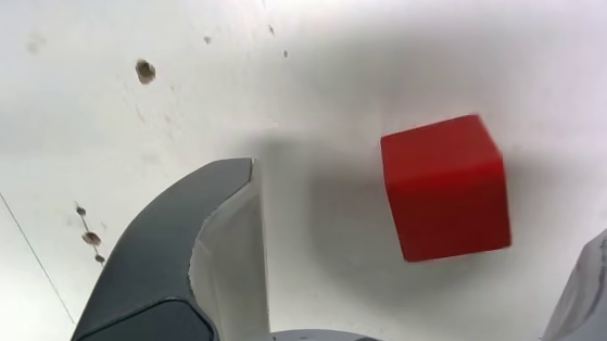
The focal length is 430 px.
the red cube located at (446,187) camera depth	15 cm
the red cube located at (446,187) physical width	4 cm
